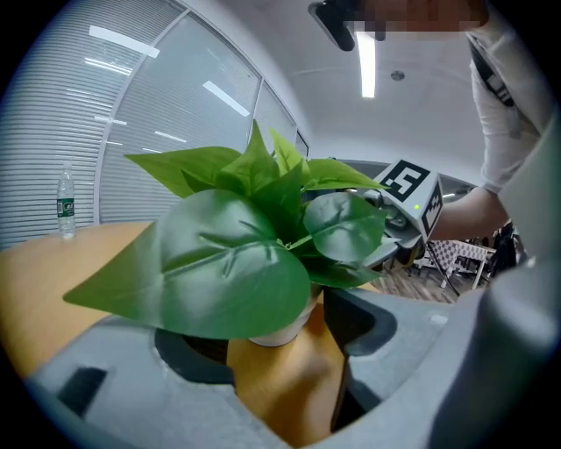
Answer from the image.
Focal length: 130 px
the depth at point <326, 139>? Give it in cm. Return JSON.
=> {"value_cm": 293.0}
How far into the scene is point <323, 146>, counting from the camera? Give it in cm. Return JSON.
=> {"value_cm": 298.2}
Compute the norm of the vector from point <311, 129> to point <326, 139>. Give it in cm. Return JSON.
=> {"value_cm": 46.0}
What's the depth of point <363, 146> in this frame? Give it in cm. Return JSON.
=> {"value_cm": 259.3}
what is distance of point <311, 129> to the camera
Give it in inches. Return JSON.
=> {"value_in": 113.8}
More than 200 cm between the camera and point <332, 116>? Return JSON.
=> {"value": true}
